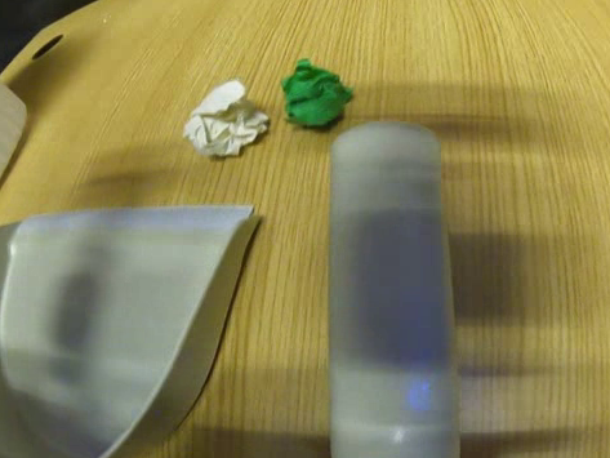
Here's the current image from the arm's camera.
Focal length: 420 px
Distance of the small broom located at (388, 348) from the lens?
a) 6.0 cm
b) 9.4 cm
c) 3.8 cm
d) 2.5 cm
b
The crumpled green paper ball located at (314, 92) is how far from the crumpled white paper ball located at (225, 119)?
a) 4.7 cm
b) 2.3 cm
a
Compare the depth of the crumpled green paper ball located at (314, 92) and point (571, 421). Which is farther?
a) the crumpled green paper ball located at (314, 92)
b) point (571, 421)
a
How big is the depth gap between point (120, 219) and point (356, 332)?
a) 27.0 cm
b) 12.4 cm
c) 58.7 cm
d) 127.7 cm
b
